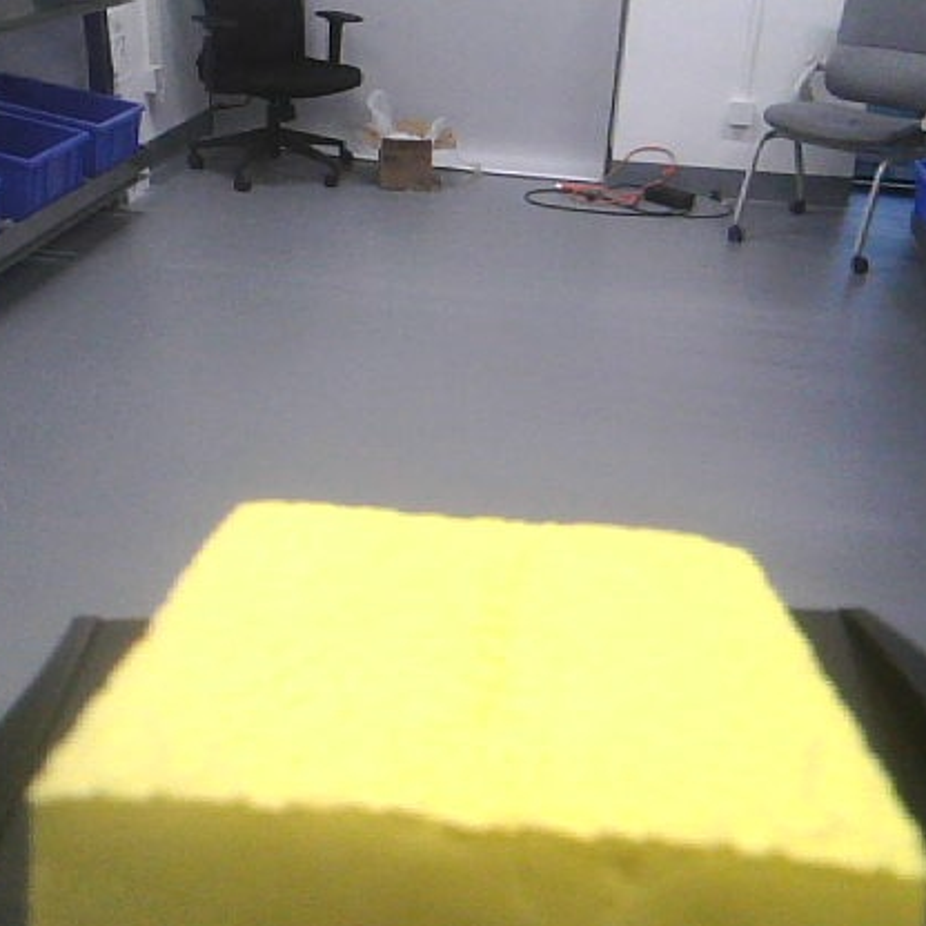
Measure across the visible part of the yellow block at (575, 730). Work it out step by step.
Physical span ≈ 5.9 cm
Edge pixels: (72, 730), (860, 730)
Span in pixels = 860 − 72 = 788 px
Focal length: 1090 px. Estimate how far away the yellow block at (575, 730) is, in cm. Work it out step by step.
Depth = focal length × physical span ÷ span in pixels = 1090 × 5.9 ÷ 788 = 8.2 cm
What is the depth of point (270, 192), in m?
3.99
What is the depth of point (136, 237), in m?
3.44
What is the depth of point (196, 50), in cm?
435.2
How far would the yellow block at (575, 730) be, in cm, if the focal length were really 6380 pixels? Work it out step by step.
Depth = focal length × physical span ÷ span in pixels = 6380 × 5.9 ÷ 788 = 47.8 cm
